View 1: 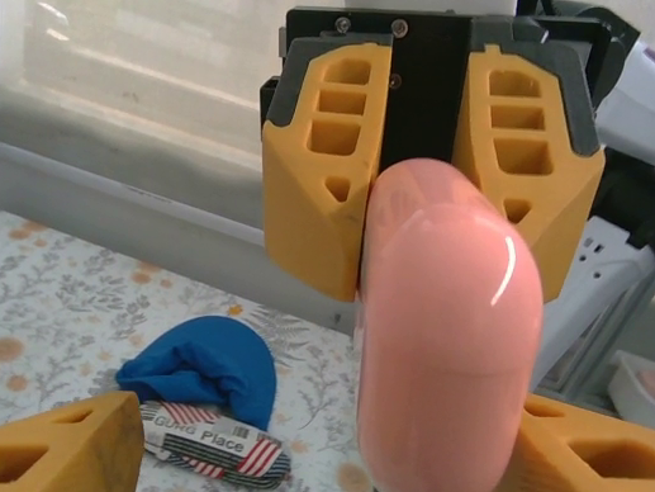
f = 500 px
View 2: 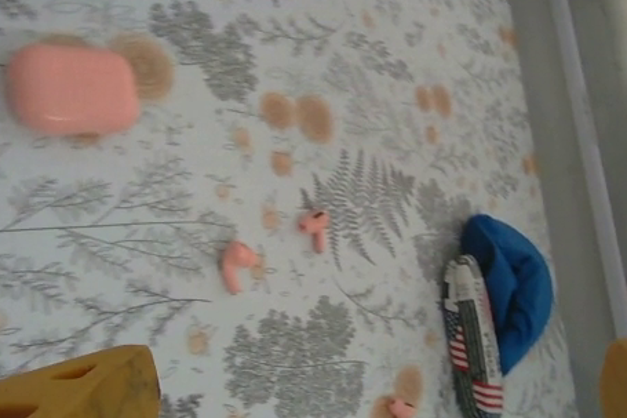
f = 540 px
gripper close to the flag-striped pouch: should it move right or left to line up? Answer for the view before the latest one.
Left

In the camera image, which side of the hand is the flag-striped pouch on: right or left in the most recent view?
Right

